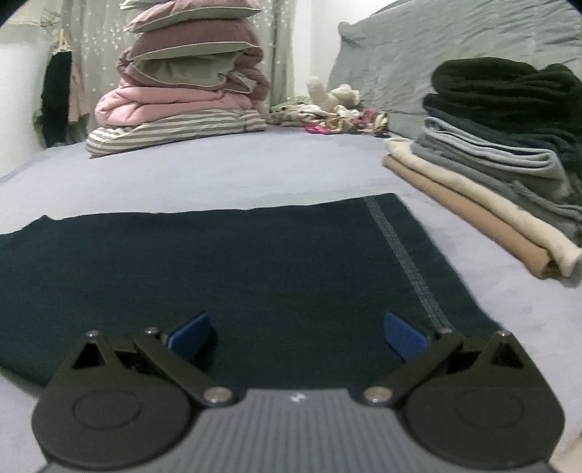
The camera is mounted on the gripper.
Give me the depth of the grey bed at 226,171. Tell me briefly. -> 17.3 inches.
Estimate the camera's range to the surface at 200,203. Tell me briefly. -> Somewhere near 12.7 inches.
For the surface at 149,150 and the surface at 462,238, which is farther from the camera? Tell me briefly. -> The surface at 149,150, by depth.
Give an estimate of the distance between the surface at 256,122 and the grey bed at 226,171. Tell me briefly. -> My estimate is 18.5 inches.
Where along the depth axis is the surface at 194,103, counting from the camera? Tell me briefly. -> About 29.6 inches.
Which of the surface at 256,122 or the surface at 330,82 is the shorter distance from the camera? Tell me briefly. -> The surface at 256,122 is nearer the lens.
